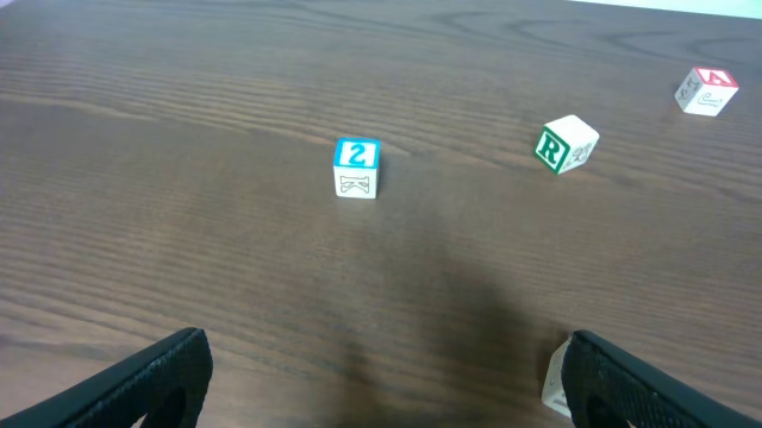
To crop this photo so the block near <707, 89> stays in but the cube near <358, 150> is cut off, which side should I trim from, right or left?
left
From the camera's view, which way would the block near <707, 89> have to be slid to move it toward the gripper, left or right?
left
